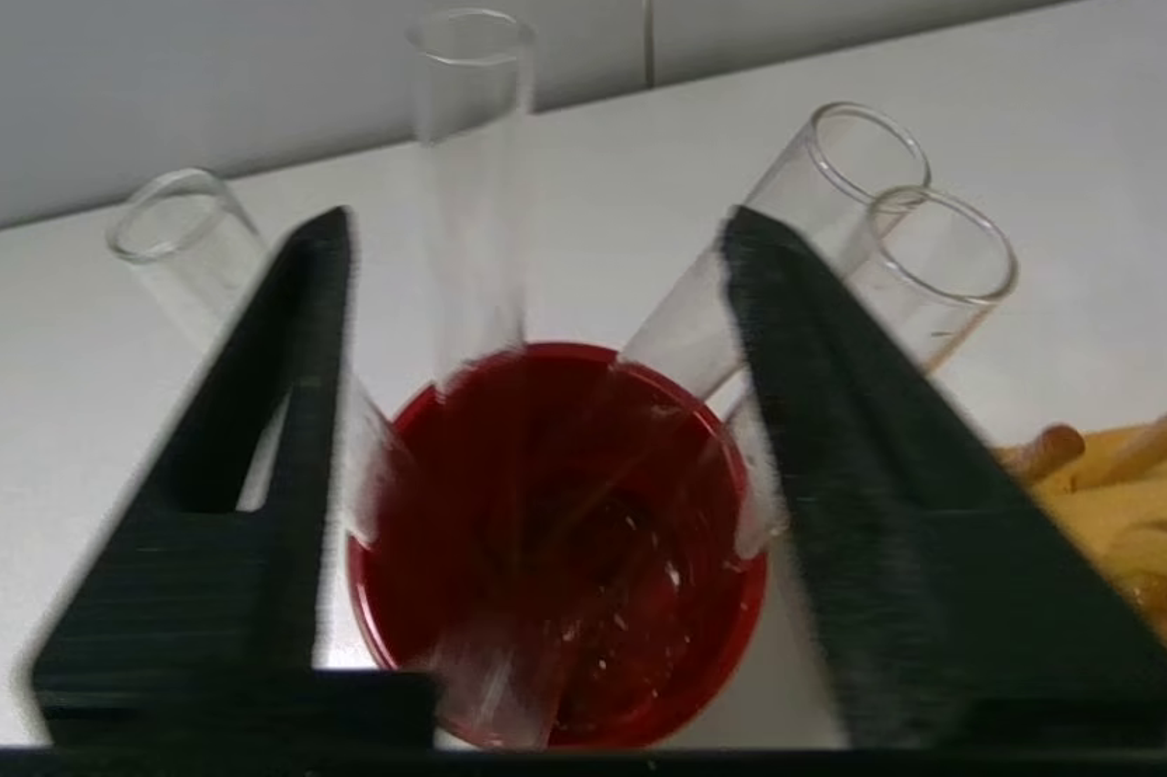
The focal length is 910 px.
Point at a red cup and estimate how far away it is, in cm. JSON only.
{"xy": [561, 501], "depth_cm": 21.1}
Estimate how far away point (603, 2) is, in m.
0.311
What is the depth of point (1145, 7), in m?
0.317
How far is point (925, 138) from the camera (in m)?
0.309
